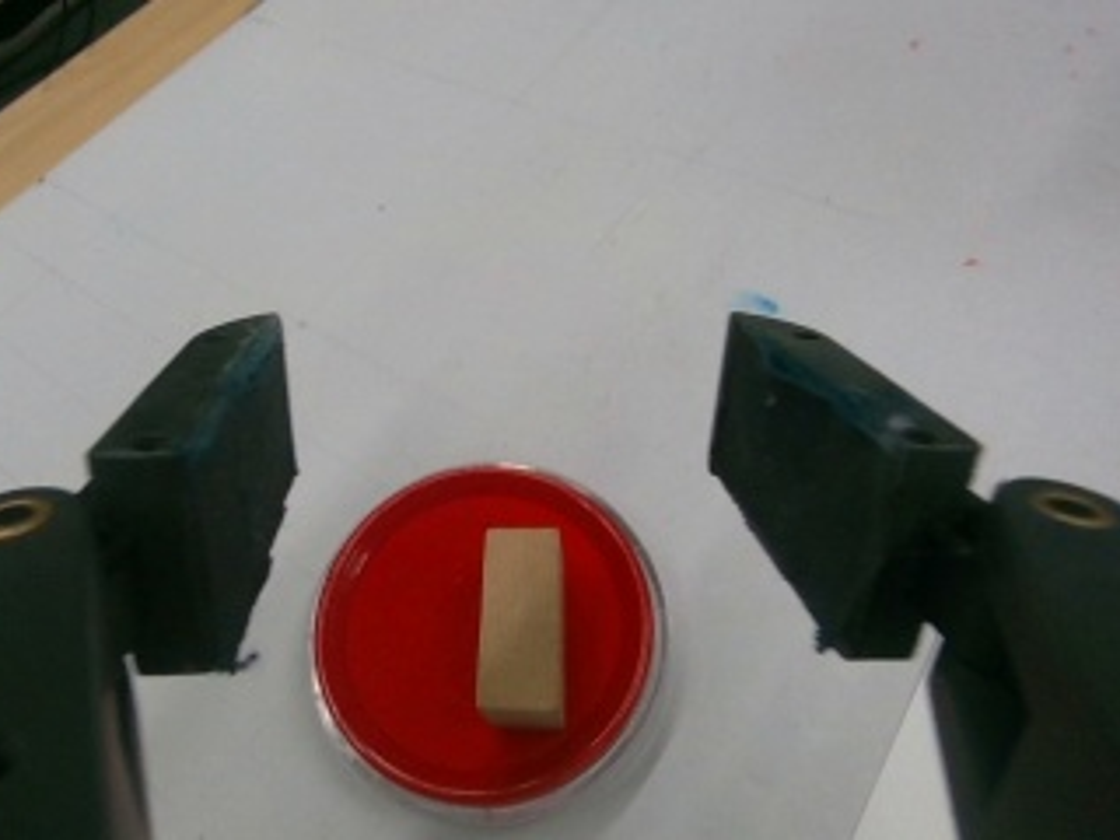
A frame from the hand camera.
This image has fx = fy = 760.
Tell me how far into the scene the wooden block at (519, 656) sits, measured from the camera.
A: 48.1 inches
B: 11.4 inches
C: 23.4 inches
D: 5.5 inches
D
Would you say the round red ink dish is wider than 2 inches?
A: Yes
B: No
A
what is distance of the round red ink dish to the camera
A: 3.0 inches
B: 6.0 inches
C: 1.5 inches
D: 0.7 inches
B
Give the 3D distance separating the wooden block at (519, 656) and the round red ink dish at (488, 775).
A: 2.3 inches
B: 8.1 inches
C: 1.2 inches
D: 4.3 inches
C
